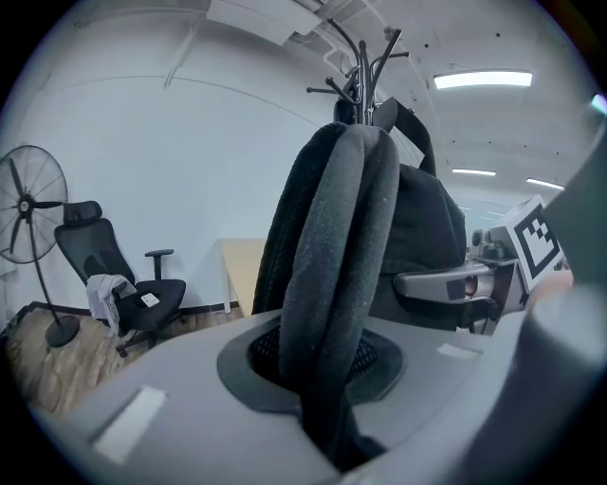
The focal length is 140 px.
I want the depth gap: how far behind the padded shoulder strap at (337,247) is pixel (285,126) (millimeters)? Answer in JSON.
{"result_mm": 1183}

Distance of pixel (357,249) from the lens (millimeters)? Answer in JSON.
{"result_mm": 72}

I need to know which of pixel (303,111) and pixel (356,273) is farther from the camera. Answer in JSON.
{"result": "pixel (303,111)"}

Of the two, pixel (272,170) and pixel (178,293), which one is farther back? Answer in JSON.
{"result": "pixel (272,170)"}

